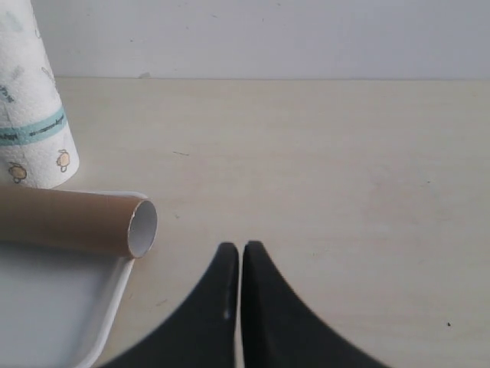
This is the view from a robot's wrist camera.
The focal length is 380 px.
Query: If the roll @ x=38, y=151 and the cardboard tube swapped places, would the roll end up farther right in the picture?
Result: yes
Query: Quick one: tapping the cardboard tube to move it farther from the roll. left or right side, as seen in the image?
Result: left
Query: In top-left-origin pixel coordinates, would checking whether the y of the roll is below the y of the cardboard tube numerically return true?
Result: yes
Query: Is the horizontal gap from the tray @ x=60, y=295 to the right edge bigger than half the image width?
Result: yes
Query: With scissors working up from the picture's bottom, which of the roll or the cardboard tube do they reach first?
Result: the cardboard tube
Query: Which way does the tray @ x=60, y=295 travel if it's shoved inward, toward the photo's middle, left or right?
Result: right
